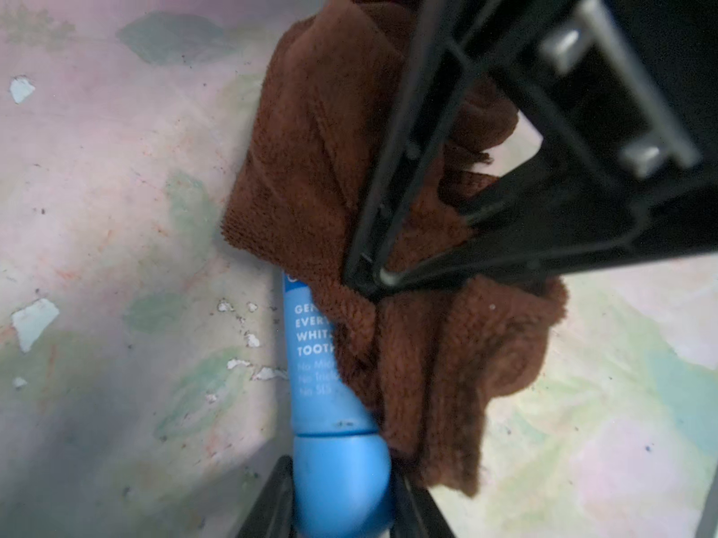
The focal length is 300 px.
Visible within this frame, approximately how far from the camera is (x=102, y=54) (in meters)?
0.13

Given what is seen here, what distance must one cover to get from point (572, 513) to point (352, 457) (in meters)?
0.09

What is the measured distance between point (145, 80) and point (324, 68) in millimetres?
103

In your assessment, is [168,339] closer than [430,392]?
No

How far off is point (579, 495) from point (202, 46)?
225 mm

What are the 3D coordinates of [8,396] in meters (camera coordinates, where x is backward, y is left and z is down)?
(-0.087, 0.110, 0.037)

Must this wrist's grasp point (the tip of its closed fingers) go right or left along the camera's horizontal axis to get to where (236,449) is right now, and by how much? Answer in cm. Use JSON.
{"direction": "left", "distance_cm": 3.4}

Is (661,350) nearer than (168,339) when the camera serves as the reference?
No

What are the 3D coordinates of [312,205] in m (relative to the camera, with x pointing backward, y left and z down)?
(-0.083, 0.013, -0.016)

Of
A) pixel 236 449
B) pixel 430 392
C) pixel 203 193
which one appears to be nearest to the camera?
pixel 430 392

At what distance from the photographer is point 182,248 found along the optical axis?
0.356 ft

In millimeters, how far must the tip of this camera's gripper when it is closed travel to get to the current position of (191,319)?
66

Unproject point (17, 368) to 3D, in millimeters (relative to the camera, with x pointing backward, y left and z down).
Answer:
(-89, 110, 30)

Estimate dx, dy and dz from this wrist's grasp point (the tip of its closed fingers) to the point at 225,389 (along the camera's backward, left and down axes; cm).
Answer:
(-0.4, 4.0, -1.7)

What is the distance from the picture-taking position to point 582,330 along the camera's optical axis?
4.90 inches

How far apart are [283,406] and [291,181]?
0.07m

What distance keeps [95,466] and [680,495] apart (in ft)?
0.66

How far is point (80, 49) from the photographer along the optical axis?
12.6cm

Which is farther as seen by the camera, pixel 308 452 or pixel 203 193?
pixel 203 193

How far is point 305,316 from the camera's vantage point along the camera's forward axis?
89 millimetres

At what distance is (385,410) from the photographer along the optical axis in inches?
3.01

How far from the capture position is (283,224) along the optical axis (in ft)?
0.28

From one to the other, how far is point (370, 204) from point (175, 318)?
79 mm

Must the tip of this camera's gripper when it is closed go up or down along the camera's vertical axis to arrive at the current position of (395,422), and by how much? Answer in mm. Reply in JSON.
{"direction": "up", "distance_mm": 18}

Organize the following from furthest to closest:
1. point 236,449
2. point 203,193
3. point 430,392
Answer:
point 203,193 → point 236,449 → point 430,392

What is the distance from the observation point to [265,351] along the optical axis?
0.10 metres

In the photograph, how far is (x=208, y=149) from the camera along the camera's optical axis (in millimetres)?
121
